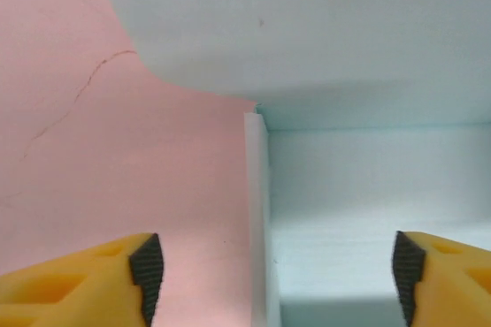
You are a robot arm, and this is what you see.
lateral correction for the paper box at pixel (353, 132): right
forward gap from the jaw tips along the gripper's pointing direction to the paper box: 8.8 cm
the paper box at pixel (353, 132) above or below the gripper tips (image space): above
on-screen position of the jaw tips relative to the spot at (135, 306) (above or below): above
